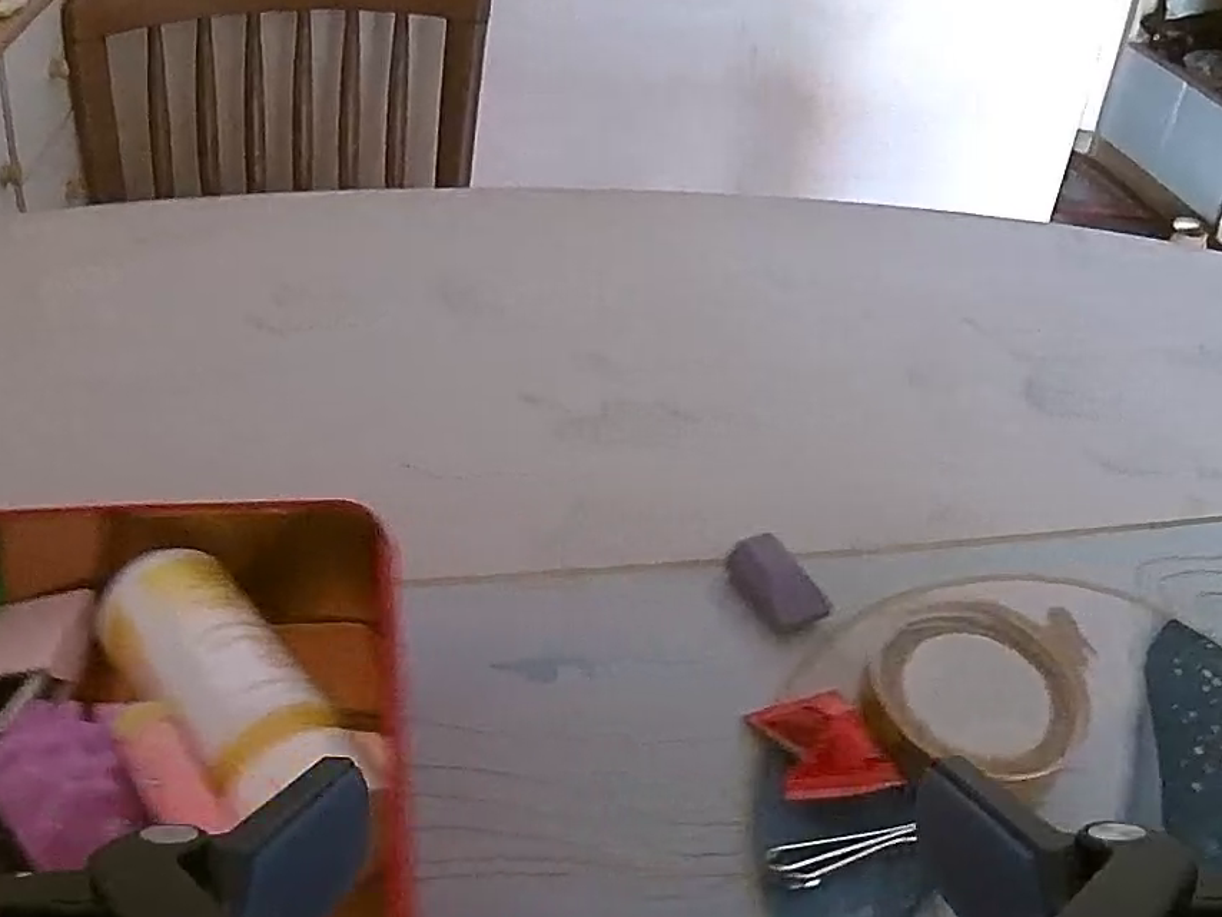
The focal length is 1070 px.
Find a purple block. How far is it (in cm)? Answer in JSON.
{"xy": [776, 584], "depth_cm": 36.9}
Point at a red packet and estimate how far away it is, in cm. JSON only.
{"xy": [817, 747], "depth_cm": 30.9}
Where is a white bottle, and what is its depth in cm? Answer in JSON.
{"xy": [215, 661], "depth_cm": 26.4}
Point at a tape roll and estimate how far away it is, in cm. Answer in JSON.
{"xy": [980, 697], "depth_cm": 33.1}
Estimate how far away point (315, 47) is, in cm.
102.6
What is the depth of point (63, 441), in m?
0.40
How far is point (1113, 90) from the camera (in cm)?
278.4
